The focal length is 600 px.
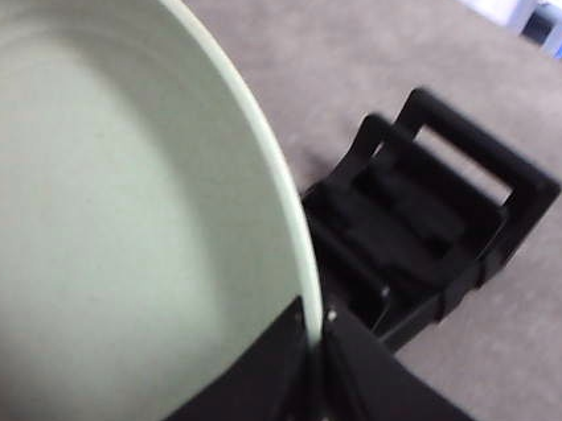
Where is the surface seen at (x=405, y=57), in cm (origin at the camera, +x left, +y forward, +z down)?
(-13.5, 64.5, -16.7)

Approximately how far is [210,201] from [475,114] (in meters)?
0.495

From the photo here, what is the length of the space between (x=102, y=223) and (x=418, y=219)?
26.8 centimetres

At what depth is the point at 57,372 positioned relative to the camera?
0.175 m

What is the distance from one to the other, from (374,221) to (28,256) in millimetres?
253

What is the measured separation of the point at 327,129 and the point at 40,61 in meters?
0.345

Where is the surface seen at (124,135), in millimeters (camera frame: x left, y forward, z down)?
(42, 163, -20)

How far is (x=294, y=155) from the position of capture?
18.05 inches

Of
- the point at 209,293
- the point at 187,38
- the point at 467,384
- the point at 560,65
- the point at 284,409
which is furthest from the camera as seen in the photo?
the point at 560,65

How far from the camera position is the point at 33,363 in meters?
0.179

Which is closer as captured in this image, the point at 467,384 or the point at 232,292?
the point at 232,292

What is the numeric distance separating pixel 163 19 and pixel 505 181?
0.299 m

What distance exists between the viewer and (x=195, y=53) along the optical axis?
5.44 inches

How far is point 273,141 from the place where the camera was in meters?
0.127

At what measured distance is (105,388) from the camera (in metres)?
0.170

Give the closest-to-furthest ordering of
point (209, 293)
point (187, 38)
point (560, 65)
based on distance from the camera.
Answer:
point (187, 38), point (209, 293), point (560, 65)

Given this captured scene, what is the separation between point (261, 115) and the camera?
0.400 feet

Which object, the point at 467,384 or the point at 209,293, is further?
the point at 467,384

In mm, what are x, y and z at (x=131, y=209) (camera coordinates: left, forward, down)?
(40, 164, 0)

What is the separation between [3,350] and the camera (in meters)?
0.183

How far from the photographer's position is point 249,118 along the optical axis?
126mm

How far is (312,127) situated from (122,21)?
13.83 inches

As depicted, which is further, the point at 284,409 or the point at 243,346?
the point at 243,346
